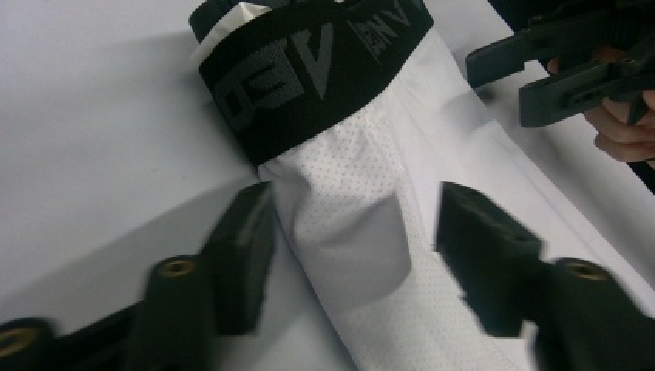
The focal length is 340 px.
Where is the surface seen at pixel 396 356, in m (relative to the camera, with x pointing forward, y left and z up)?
(0.108, -0.022, -0.055)

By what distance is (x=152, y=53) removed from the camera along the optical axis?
0.119 meters

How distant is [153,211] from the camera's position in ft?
0.308

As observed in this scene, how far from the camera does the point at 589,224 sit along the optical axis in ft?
0.791

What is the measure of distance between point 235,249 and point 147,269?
0.134 feet

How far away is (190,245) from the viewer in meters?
0.095

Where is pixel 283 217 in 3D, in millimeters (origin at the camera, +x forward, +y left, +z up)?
(99, 13, -9)

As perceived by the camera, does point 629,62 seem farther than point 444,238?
Yes

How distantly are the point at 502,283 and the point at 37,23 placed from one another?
5.84 inches

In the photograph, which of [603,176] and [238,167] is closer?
[238,167]

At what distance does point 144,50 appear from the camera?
11.8 centimetres

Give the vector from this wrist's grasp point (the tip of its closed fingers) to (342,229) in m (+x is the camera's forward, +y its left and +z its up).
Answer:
(-0.006, 0.005, -0.007)

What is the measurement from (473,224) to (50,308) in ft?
0.324

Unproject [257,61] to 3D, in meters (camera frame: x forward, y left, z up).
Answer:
(0.093, 0.020, 0.035)

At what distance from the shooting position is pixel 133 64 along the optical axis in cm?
11.4

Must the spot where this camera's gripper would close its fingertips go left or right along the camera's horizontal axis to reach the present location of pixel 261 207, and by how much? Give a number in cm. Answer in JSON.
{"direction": "left", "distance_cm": 2.5}

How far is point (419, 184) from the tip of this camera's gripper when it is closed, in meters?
0.054

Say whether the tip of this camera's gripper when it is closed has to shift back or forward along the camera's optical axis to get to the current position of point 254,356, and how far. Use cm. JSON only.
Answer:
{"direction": "back", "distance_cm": 2.6}

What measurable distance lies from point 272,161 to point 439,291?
6.7cm

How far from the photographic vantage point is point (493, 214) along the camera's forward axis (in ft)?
0.260

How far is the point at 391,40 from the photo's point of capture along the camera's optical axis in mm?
171

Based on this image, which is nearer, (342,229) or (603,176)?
(342,229)

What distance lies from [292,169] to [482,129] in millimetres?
167

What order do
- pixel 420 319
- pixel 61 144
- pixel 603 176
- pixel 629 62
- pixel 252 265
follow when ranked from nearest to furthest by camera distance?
pixel 252 265 → pixel 61 144 → pixel 420 319 → pixel 629 62 → pixel 603 176

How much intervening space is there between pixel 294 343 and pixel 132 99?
0.092 metres

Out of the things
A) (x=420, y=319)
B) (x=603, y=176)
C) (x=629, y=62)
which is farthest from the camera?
(x=603, y=176)

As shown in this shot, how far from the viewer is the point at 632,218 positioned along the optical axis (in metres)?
0.296
